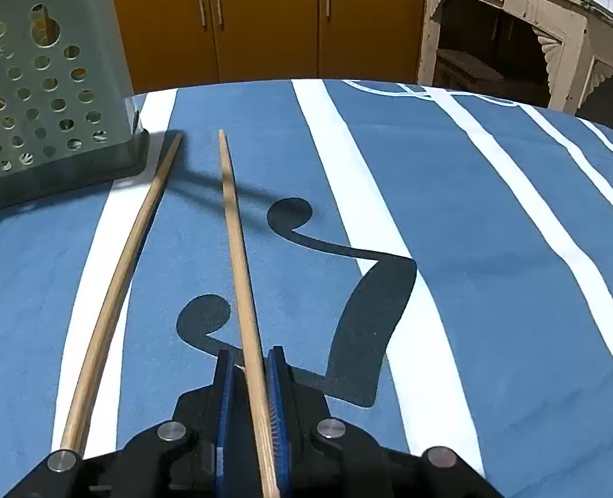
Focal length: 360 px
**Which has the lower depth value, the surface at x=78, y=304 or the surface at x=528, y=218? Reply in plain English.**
Comparing the surface at x=78, y=304 with the surface at x=528, y=218, the nearer to the camera is the surface at x=78, y=304.

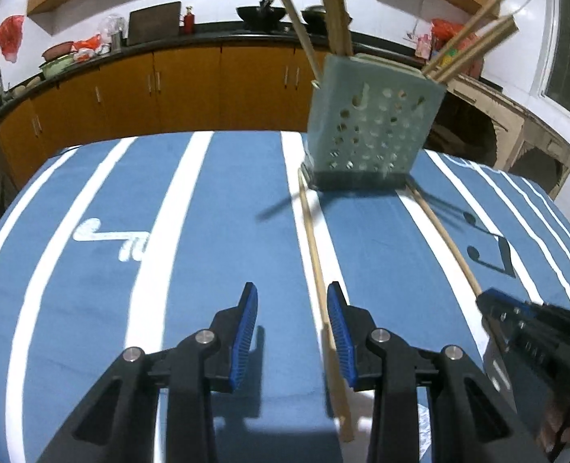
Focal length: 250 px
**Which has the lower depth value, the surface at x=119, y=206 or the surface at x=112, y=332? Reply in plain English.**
Comparing the surface at x=119, y=206 with the surface at x=112, y=332, the nearer to the camera is the surface at x=112, y=332.

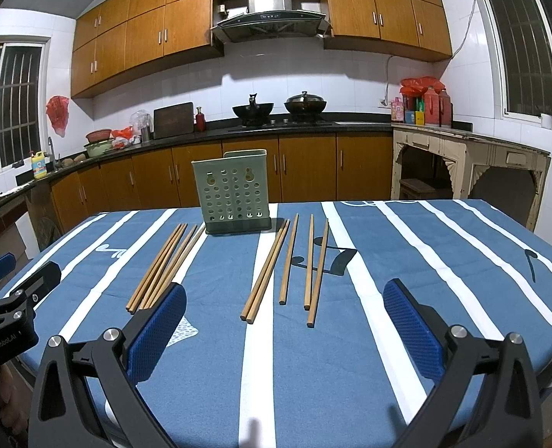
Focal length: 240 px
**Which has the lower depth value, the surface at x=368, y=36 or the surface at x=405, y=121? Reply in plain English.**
Comparing the surface at x=368, y=36 with the surface at x=405, y=121, the nearer to the camera is the surface at x=368, y=36.

